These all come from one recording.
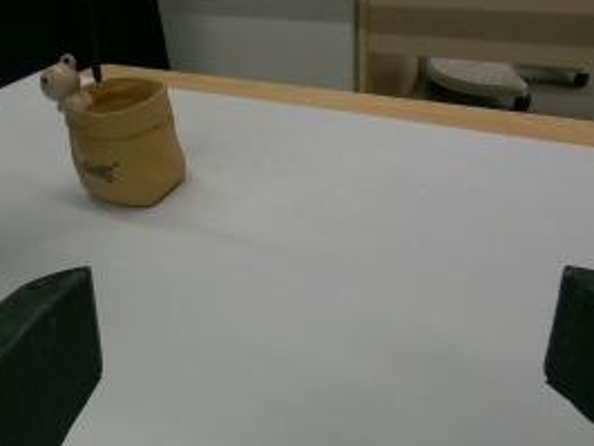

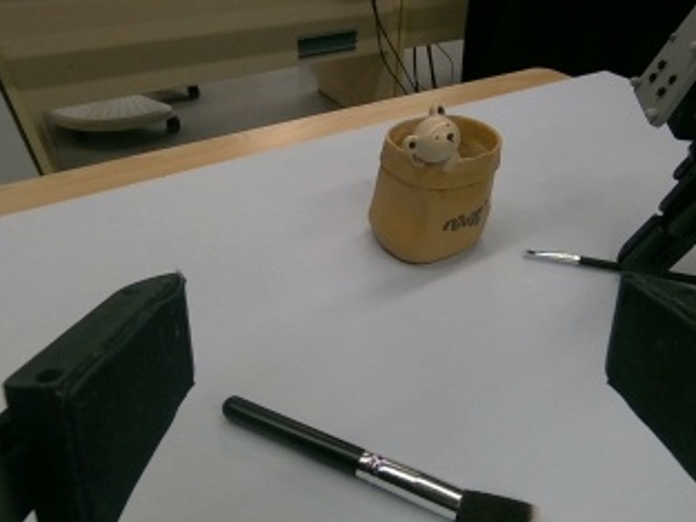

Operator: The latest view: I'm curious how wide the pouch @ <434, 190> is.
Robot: 7.5 cm
